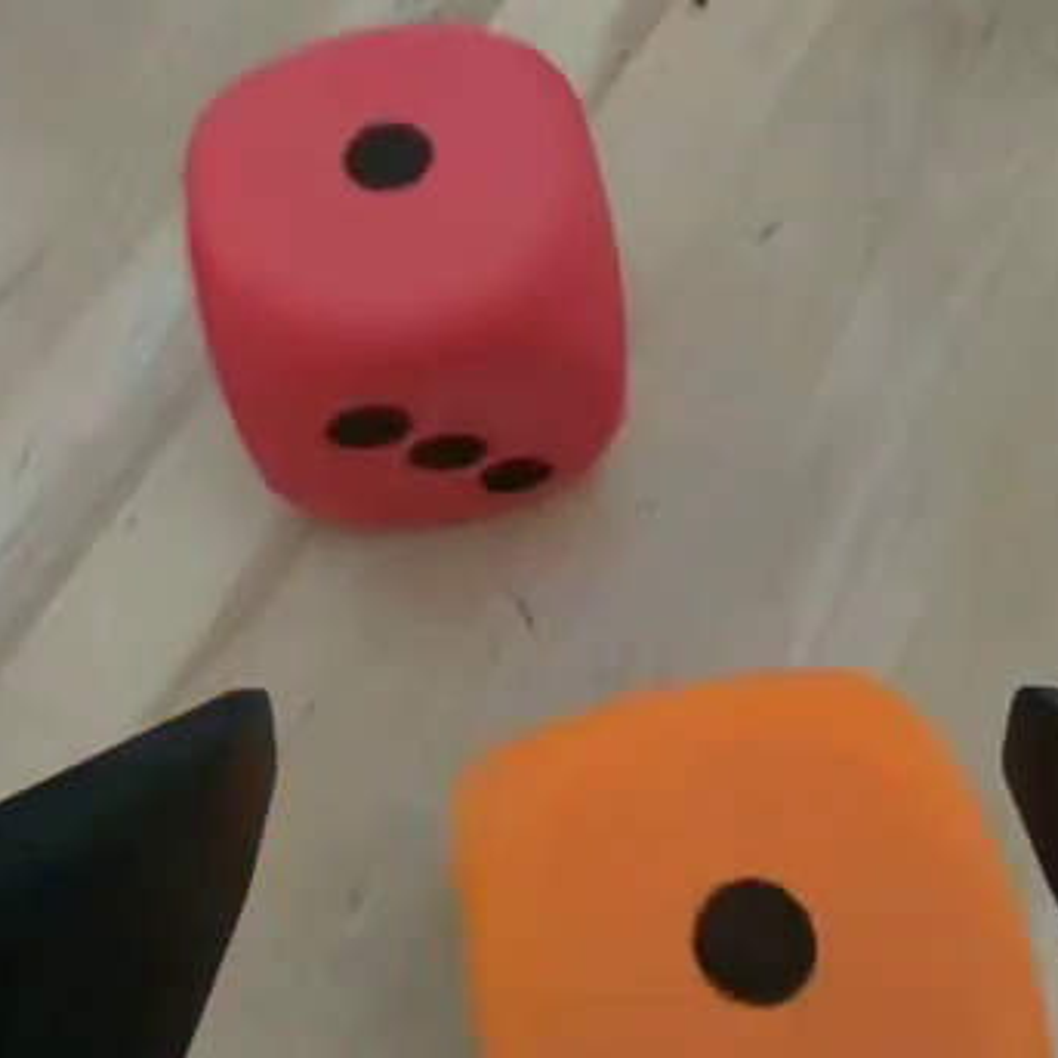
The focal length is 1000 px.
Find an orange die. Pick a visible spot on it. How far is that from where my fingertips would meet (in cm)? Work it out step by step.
Where the fingertips would meet: pixel (640, 737), depth ≈ 10.9 cm
Orange die: pixel (738, 896), depth ≈ 13.9 cm
Forward = object depth - fingertip depth = 13.9 - 10.9 = 3.0 cm
Right of the fingertips ≈ 1.7 cm
Down from the fingertips ≈ 2.7 cm
Distance = sqrt(forward^2 + right^2 + down^2) = sqrt(3.0^2 + 1.7^2 + 2.7^2) = 4.4 cm
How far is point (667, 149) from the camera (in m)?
0.297
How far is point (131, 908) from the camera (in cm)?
7.8
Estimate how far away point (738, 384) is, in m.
0.264
